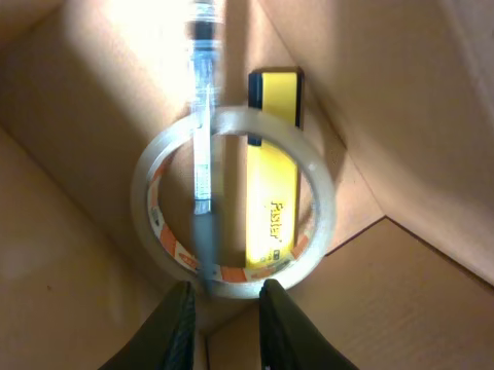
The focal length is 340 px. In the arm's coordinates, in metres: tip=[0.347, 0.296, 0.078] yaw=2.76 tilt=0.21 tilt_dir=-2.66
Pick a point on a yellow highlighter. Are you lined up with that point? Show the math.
Yellow highlighter: pixel (275, 86)
Where the gripper would land: (203, 207)
Gap right in the picture ≈ 0.032 m
Gap up in the picture ≈ 0.061 m
Picture right, in the arm's axes = (cos(yaw), sin(yaw)) = (cos(2.76), sin(2.76)) = (-0.928, 0.372)
Picture up, in the arm's axes = (-sin(yaw), cos(yaw)) = (-0.372, -0.928)
Move = gap right × picture right + gap up × picture up = 0.032 × (-0.928, 0.372) + 0.061 × (-0.372, -0.928) = (-0.052, -0.045) m
New position = tip + move = (0.347, 0.296) + (-0.052, -0.045) = (0.295, 0.251) m
Distance to move = √((-0.052)² + (-0.045)²) = 0.069 m
Lined up (within 0.02 m)? 0.069 ≥ 0.02, so no
